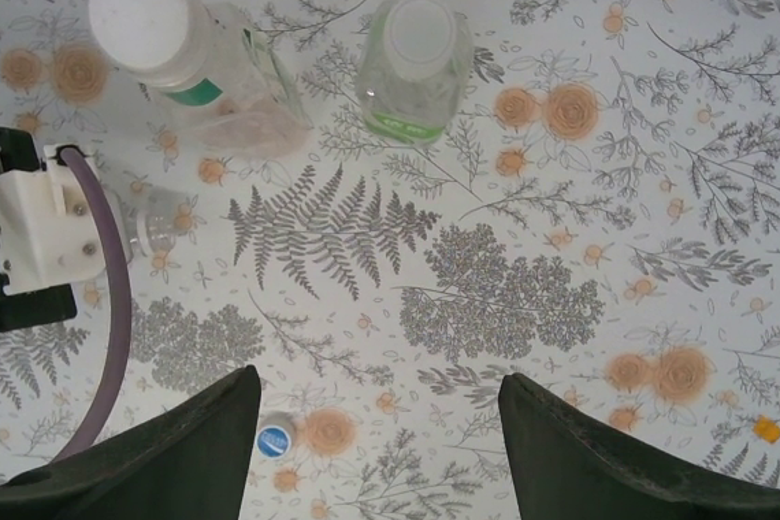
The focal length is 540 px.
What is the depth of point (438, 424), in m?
0.430
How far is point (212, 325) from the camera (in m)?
0.419
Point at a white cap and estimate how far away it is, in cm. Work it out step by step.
Position in the image: (419, 25)
Edges: (383, 37), (455, 37)
Apparent span = 455 - 383 = 72 px
Real span: about 3.1 cm
Distance from the camera = focal length * real span / apparent span = 540 * 3.1 / 72 = 23.2 cm
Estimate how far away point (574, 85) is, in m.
0.386
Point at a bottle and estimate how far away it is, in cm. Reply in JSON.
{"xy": [416, 63], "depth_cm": 23.5}
